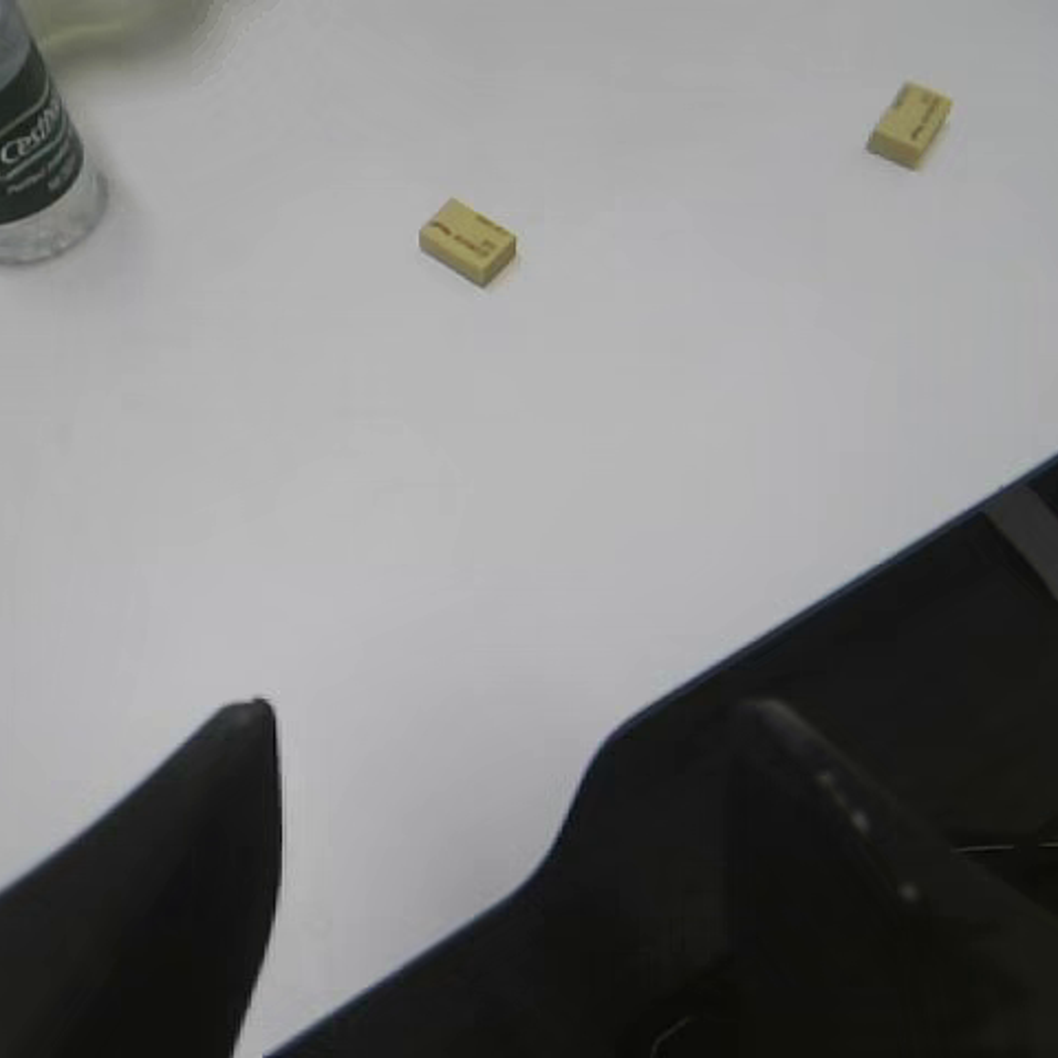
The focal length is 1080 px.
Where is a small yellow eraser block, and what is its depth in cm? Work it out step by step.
Position in the image: (461, 236)
Opposite edges: (433, 220), (506, 266)
Size in pixels = √((506 - 433)² + (266 - 220)²) = 86 px
Real size ≈ 3.3 cm
Depth = focal length × real size / size in pixels = 1080 × 3.3 / 86 = 41.4 cm
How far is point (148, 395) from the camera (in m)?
0.384
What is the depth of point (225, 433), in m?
0.377
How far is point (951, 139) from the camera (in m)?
0.435
